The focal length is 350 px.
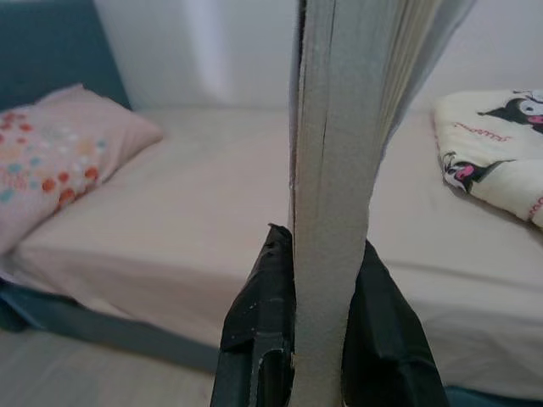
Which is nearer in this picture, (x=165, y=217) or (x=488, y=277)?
(x=488, y=277)

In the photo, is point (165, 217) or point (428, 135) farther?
point (428, 135)

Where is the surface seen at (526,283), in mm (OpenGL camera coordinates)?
(415, -132, -559)

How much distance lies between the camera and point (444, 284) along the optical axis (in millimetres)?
591

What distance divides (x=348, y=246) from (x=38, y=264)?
99.9 cm

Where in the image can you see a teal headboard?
(51, 51)

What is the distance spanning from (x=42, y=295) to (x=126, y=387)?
34.7 centimetres

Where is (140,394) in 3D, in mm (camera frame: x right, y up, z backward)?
(-353, -511, -912)

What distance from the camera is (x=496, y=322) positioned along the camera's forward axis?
1.782 ft

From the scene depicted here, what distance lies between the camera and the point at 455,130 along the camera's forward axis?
0.920 metres

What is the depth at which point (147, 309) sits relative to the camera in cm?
81.0

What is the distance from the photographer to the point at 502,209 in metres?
0.727

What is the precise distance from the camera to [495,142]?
85.2cm

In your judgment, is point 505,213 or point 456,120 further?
point 456,120

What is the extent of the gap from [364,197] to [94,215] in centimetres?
95.0

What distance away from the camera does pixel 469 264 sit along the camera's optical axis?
60.6 cm

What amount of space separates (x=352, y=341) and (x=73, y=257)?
35.37 inches

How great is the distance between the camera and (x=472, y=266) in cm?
60.1
